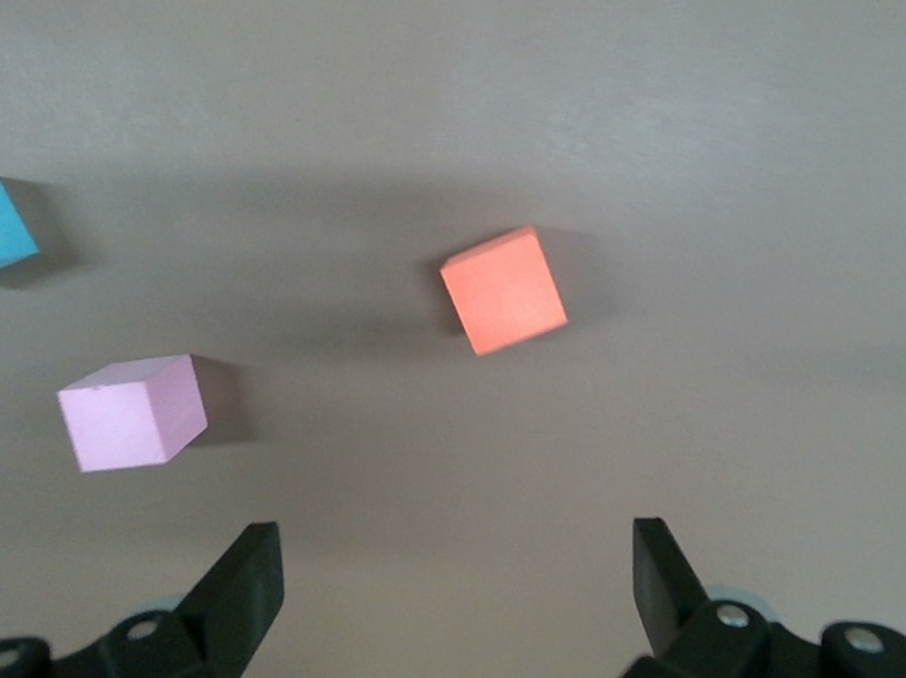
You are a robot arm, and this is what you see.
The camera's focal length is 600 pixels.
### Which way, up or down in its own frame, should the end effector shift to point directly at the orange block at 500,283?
up

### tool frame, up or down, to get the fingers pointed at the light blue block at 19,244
up

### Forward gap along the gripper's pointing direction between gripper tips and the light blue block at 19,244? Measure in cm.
26.6 centimetres

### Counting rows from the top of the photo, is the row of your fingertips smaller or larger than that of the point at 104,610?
smaller

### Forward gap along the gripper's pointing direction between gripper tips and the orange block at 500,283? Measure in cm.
21.6 centimetres

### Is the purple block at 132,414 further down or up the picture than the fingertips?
up

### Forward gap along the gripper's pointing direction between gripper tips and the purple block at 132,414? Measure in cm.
23.1 centimetres

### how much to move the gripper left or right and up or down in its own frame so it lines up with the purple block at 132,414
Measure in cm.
left: 23.1 centimetres, down: 3.7 centimetres

